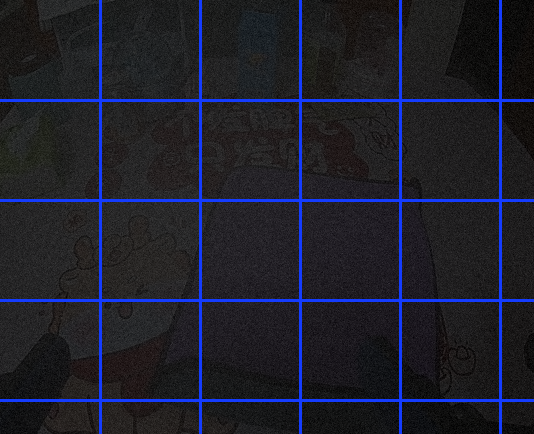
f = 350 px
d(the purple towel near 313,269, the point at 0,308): 38.0 cm
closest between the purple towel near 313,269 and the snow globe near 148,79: The purple towel
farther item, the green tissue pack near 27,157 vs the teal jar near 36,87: The teal jar
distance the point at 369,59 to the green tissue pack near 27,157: 62.7 cm
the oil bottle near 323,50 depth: 55.2 cm
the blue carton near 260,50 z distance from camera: 49.9 cm
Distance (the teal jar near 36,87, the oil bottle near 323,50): 50.1 cm
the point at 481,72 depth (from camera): 247.2 cm
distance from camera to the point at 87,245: 38.4 cm
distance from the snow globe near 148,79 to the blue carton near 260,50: 18.4 cm
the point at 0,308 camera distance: 31.2 cm
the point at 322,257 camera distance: 39.5 cm
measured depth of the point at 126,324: 32.6 cm
